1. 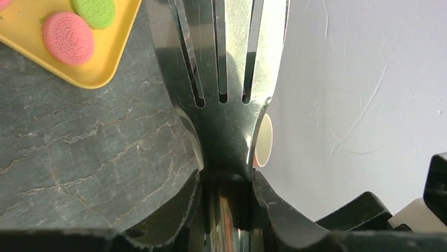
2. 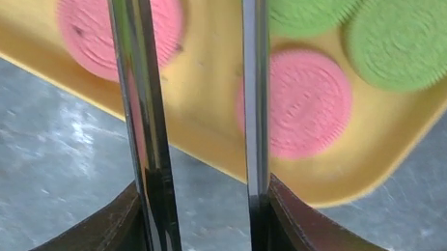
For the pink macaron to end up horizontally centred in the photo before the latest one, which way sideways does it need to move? Right
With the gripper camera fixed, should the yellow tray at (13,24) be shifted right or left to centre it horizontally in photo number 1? Right
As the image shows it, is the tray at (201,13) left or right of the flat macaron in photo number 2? Left
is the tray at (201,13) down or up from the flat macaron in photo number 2 Up
